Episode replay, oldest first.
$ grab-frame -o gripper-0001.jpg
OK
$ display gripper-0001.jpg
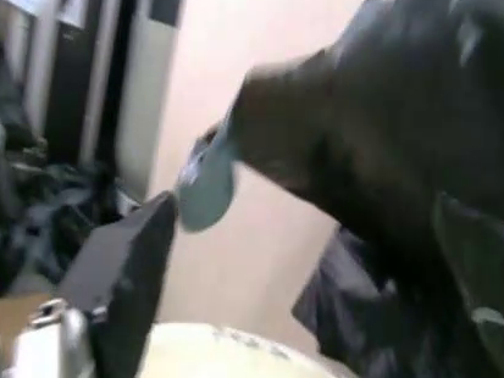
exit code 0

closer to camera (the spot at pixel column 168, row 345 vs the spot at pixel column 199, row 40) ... spot at pixel column 168, row 345
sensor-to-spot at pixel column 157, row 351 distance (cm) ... 30.0
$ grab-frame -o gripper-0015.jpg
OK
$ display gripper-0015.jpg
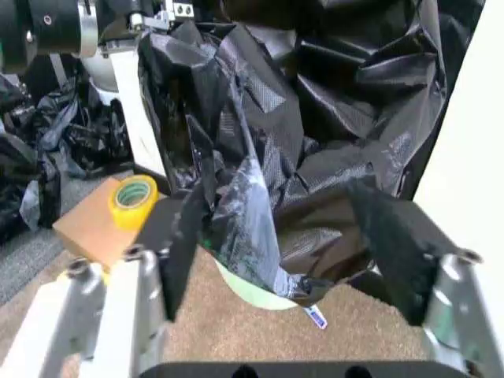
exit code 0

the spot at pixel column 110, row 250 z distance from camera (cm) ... 62.4
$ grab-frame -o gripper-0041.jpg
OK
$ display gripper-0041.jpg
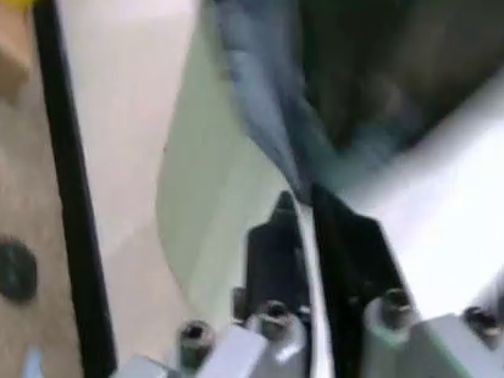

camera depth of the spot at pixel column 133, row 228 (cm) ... 56.0
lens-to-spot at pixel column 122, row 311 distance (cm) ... 53.2
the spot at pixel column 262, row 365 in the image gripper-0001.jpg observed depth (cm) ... 33.6
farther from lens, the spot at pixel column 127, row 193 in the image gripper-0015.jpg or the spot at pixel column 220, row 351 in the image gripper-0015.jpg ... spot at pixel column 127, row 193 in the image gripper-0015.jpg
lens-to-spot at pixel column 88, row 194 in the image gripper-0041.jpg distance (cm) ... 60.0
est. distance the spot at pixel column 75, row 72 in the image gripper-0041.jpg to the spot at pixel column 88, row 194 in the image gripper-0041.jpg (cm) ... 18.0
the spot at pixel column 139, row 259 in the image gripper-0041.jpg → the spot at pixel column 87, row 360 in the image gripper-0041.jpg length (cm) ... 11.9
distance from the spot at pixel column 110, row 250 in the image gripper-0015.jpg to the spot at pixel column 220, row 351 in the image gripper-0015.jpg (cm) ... 32.6
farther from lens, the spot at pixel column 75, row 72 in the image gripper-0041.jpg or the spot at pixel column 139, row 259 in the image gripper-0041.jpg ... spot at pixel column 75, row 72 in the image gripper-0041.jpg
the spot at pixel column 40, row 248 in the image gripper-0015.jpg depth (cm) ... 72.3
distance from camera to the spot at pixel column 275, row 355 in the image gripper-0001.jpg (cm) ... 33.8
